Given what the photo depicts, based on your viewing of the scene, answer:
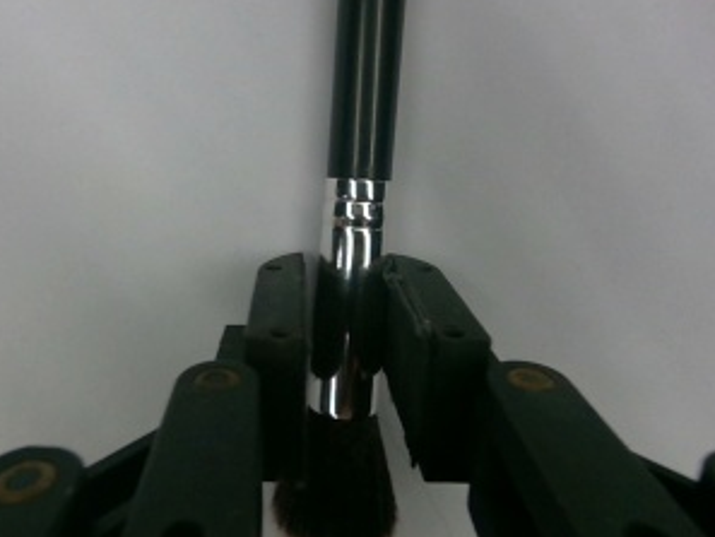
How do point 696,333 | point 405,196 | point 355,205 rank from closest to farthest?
point 355,205, point 405,196, point 696,333

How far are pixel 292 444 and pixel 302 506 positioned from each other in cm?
2.4

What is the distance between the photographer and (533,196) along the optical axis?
11.3 cm

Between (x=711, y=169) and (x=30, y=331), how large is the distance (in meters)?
0.146

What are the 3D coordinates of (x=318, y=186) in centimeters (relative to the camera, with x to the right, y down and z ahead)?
(-0.8, -1.6, 10.4)

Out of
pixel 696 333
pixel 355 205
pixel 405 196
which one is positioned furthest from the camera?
pixel 696 333

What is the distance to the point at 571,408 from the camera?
6.7cm

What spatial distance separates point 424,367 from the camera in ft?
0.240

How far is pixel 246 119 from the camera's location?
9.8 centimetres

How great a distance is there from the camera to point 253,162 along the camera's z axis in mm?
100

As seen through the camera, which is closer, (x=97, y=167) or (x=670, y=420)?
(x=97, y=167)

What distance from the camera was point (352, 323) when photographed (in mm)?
88

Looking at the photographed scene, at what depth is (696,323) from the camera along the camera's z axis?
5.01 inches

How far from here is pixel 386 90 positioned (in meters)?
0.081

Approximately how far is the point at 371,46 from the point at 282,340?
46 millimetres

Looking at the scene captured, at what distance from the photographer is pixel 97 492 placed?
5.9 cm

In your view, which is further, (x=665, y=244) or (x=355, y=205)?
(x=665, y=244)

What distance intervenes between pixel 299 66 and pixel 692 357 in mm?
110

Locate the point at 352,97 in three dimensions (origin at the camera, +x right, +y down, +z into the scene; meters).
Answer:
(-0.001, -0.026, 0.081)

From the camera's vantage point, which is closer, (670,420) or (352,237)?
(352,237)

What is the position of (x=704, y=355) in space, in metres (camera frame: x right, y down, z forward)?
(0.079, 0.020, 0.129)

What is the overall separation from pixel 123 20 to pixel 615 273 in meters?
0.112
